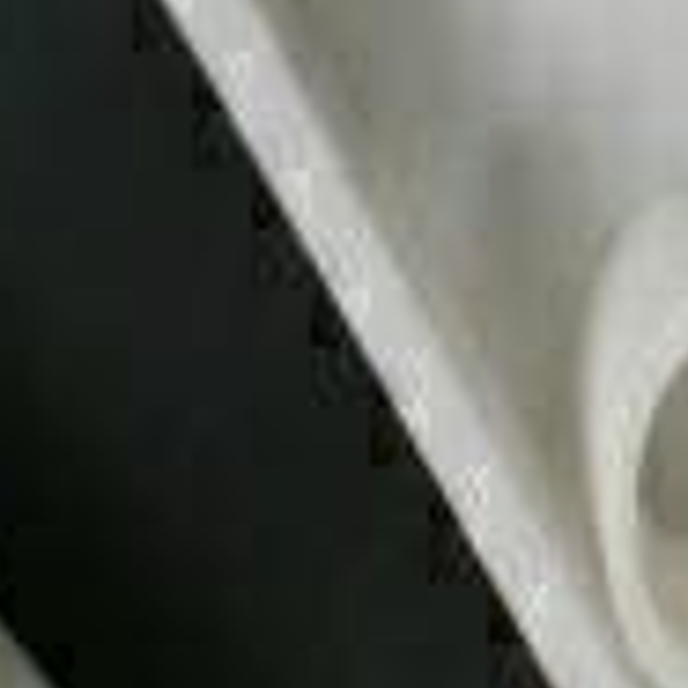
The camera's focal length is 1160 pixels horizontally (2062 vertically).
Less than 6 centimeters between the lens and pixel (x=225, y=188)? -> No
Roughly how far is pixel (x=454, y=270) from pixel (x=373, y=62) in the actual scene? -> About 18 millimeters
